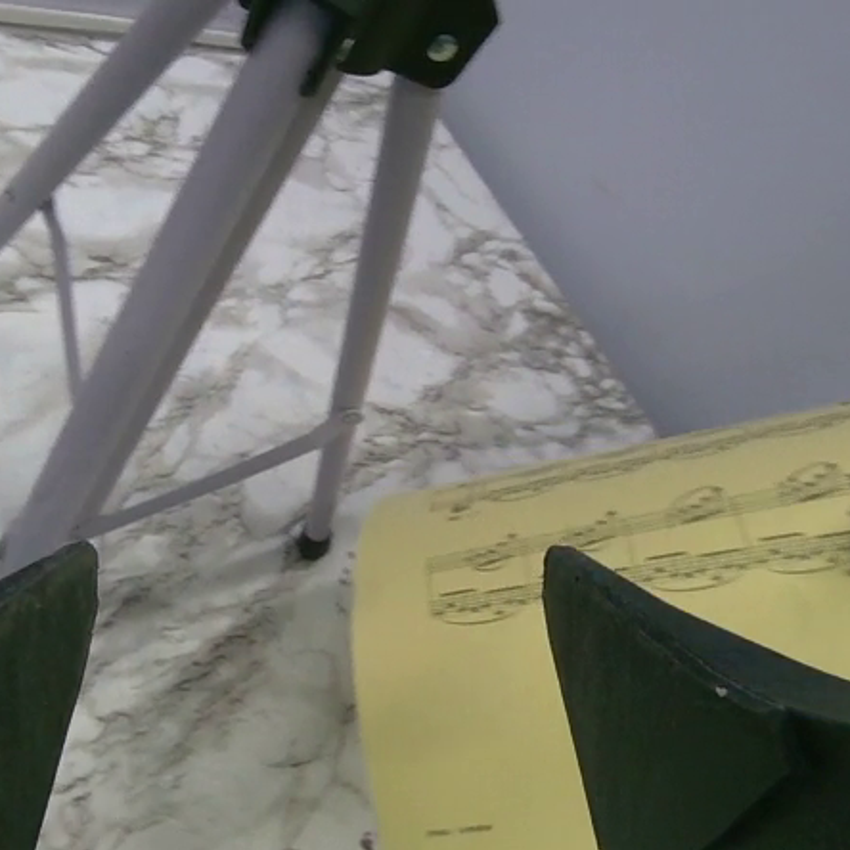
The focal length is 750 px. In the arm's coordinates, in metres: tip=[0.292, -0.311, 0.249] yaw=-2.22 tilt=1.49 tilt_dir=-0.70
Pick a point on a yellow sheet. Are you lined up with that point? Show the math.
Yellow sheet: pixel (736, 521)
Where the gripper would land if lowered straight down: (73, 784)
Gap right in the image ≈ 0.142 m
Gap up in the image ≈ 0.048 m
Image right, in the arm's axes = (cos(yaw), sin(yaw)) = (cos(-2.22), sin(-2.22)) = (-0.605, -0.797)
Image up, in the arm's axes = (-sin(yaw), cos(yaw)) = (0.797, -0.605)
Move = gap right × image right + gap up × image up = 0.142 × (-0.605, -0.797) + 0.048 × (0.797, -0.605) = (-0.048, -0.142) m
Target = tip + move = (0.292, -0.311) + (-0.048, -0.142) = (0.244, -0.453) m
Length of the move = √((-0.048)² + (-0.142)²) = 0.150 m
Lined up (within 0.02 m)? 0.150 ≥ 0.02, so no
